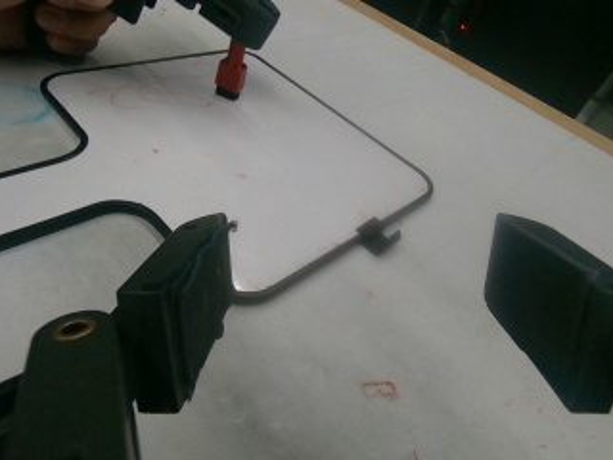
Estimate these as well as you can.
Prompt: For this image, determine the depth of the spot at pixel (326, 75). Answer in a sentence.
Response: The spot at pixel (326, 75) sits about 35.1 centimeters away.

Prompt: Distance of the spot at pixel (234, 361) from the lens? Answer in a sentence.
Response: It's 15.7 centimeters away.

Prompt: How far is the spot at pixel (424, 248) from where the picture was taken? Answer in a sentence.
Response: The camera is 22.4 centimeters from the spot at pixel (424, 248).

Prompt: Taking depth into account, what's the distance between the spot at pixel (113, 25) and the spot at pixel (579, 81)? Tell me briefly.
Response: About 161.2 centimeters, straight-line.

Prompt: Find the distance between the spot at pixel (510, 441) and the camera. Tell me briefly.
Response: Depth: 15.5 centimeters.

